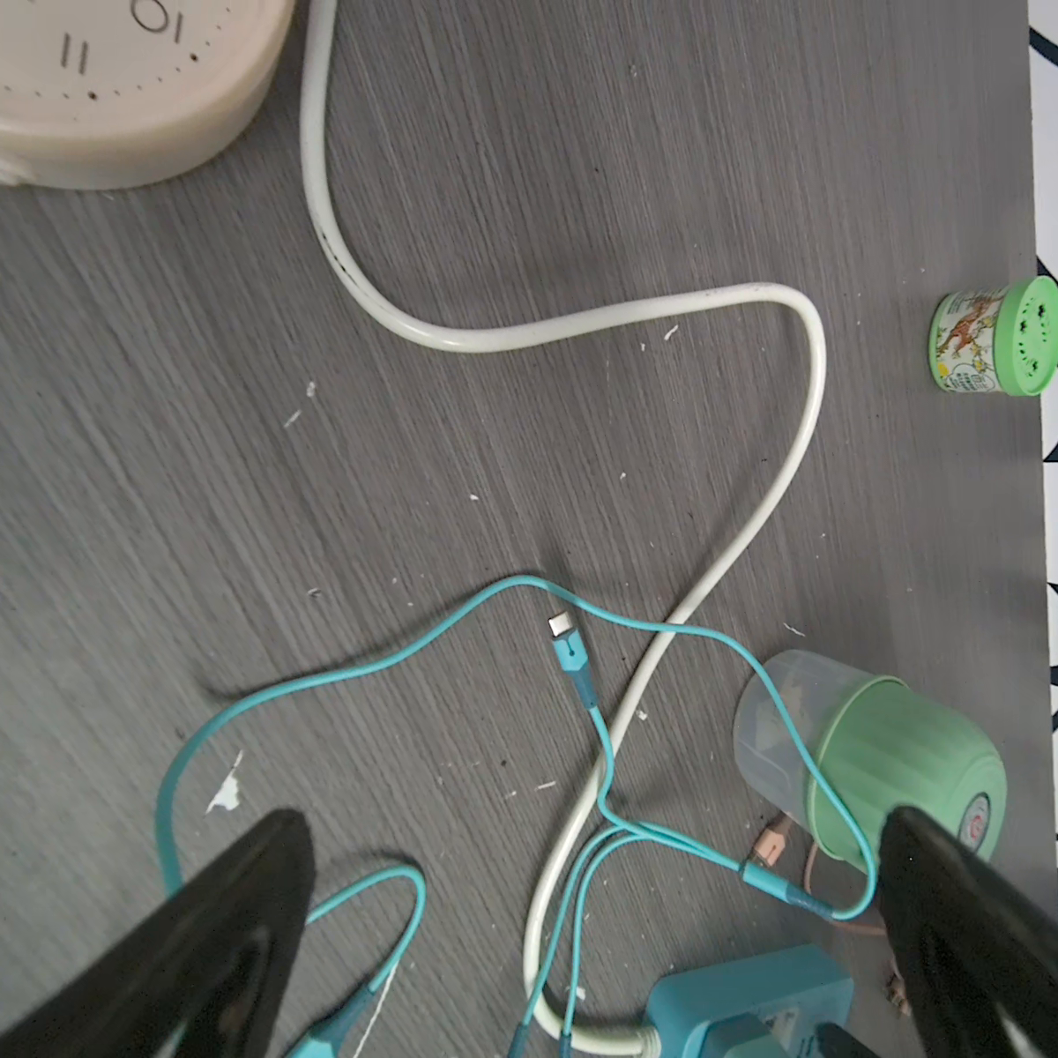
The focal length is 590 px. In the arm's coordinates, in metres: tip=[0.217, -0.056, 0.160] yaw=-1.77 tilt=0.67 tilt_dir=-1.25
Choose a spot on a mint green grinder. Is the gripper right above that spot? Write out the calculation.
Mint green grinder: at (899, 751)
Spot straight below the gripper: (358, 608)
Gap right in the image ~ 0.201 m
Gap up in the image ~ -0.074 m
Image right, in the arm's axes = (cos(yaw), sin(yaw)) = (cos(-1.77), sin(-1.77)) = (-0.198, -0.980)
Image up, in the arm's axes = (-sin(yaw), cos(yaw)) = (0.980, -0.198)
Move = gap right * image right + gap up * image up = 0.201 * (-0.198, -0.980) + (-0.074) * (0.980, -0.198) = (-0.112, -0.182) m
Goal = tip + move = (0.217, -0.056) + (-0.112, -0.182) = (0.105, -0.238) m
Distance to move = sqrt((-0.112)**2 + (-0.182)**2) = 0.214 m
Lined up (within 0.02 m)? 0.214 >= 0.02, so no
